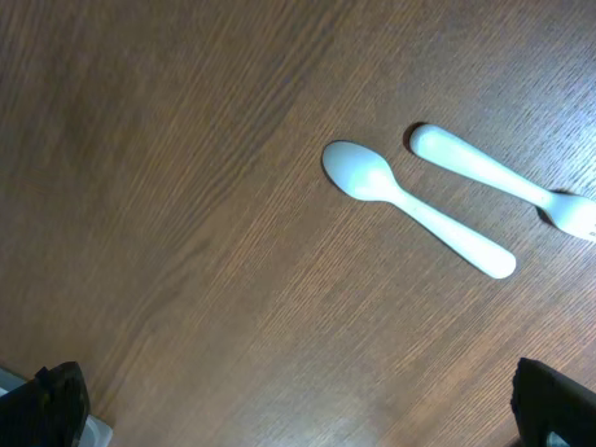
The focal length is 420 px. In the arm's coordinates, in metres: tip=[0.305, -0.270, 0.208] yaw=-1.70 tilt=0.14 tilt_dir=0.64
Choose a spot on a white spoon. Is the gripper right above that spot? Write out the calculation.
White spoon: at (358, 169)
Spot straight below the gripper: (320, 183)
Error right in the image: about 0.024 m
Error up in the image: about 0.013 m
Image right, in the arm's axes = (cos(yaw), sin(yaw)) = (cos(-1.70), sin(-1.70)) = (-0.129, -0.992)
Image up, in the arm's axes = (-sin(yaw), cos(yaw)) = (0.992, -0.129)
Move = error right * image right + error up * image up = 0.024 * (-0.129, -0.992) + 0.013 * (0.992, -0.129) = (0.010, -0.025) m
Target = tip + move = (0.305, -0.270) + (0.010, -0.025) = (0.315, -0.295) m
Length of the move = sqrt(0.010^2 + (-0.025)^2) = 0.027 m
Lined up (within 0.02 m)? 0.027 >= 0.02, so no
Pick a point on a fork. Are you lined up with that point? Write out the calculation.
Fork: at (579, 215)
Spot straight below the gripper: (320, 183)
Error right in the image: about 0.172 m
Error up in the image: about -0.014 m
Image right, in the arm's axes = (cos(yaw), sin(yaw)) = (cos(-1.70), sin(-1.70)) = (-0.129, -0.992)
Image up, in the arm's axes = (-sin(yaw), cos(yaw)) = (0.992, -0.129)
Move = error right * image right + error up * image up = 0.172 * (-0.129, -0.992) + (-0.014) * (0.992, -0.129) = (-0.036, -0.169) m
Target = tip + move = (0.305, -0.270) + (-0.036, -0.169) = (0.269, -0.439) m
Length of the move = sqrt((-0.036)^2 + (-0.169)^2) = 0.173 m
Lined up (within 0.02 m)? 0.173 >= 0.02, so no
